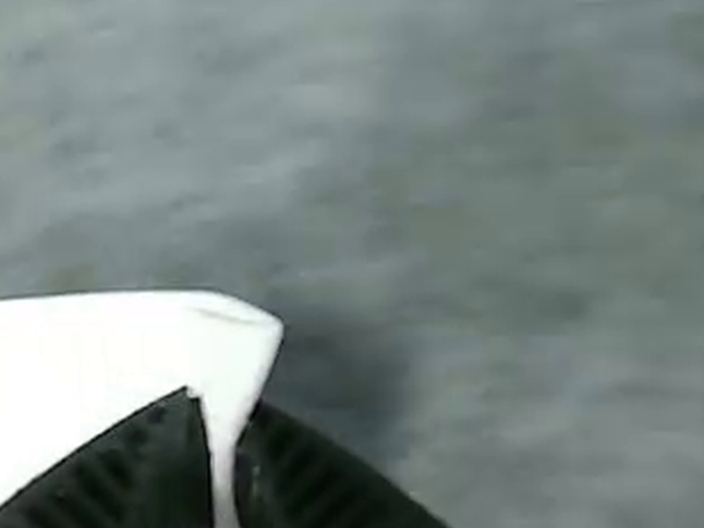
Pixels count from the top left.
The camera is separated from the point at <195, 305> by 14.1 cm.
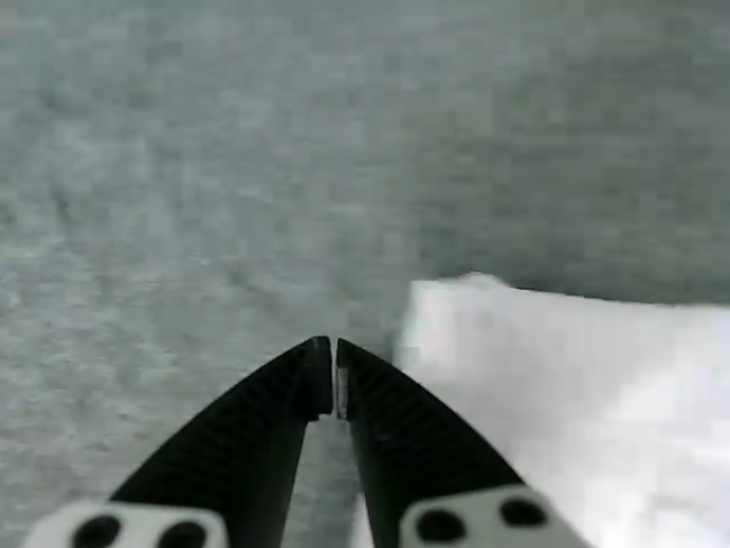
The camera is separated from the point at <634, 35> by 14.6 cm.
